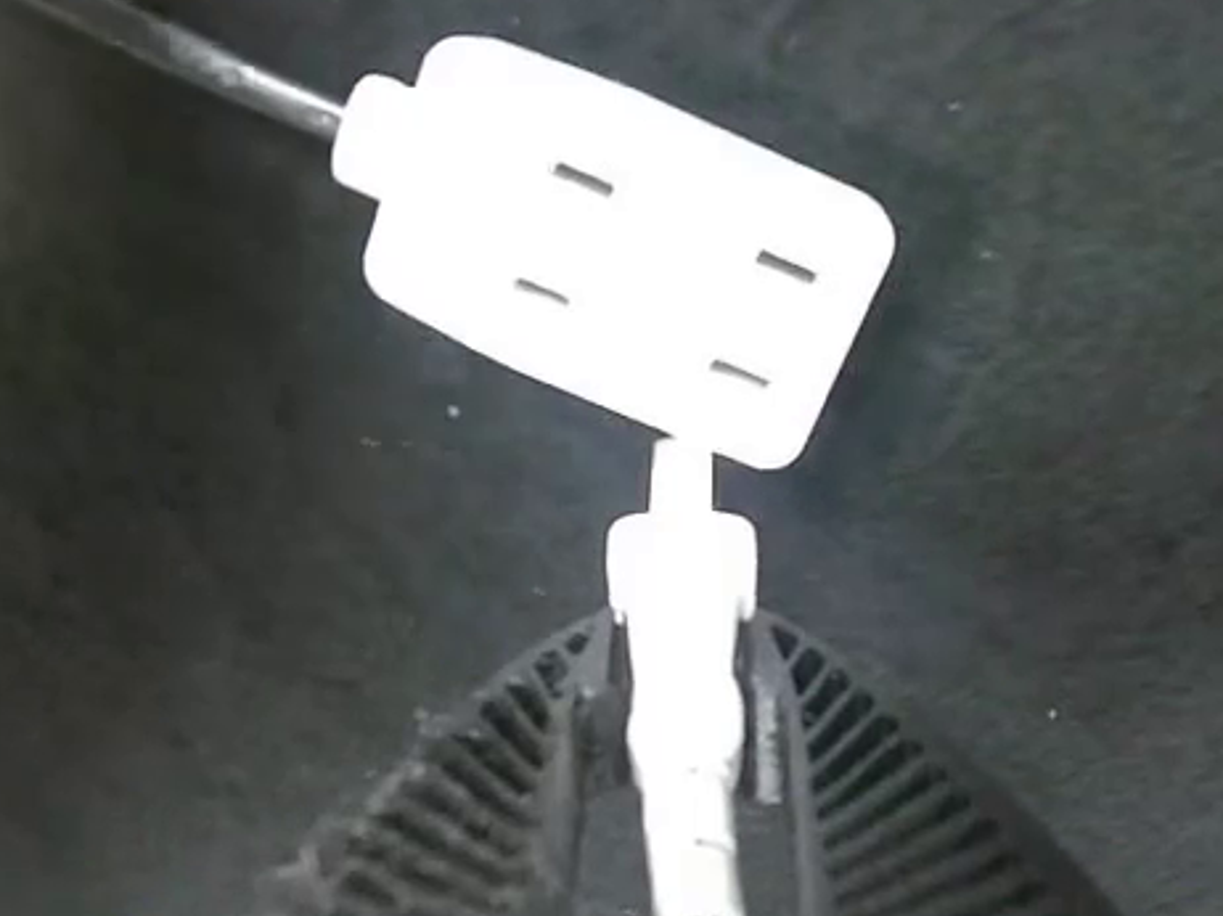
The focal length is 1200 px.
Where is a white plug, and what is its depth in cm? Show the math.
Position in the image: (570, 226)
Edge pixels: (343, 128), (848, 349)
Apparent size = sqrt((848 - 343)^2 + (349 - 128)^2) = 551 px
Physical size: about 5.6 cm
Distance = focal length * physical size / apparent size = 1200 * 5.6 / 551 = 12.2 cm
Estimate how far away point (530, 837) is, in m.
0.097
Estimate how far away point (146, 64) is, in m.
0.131
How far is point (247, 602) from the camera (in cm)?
16.0
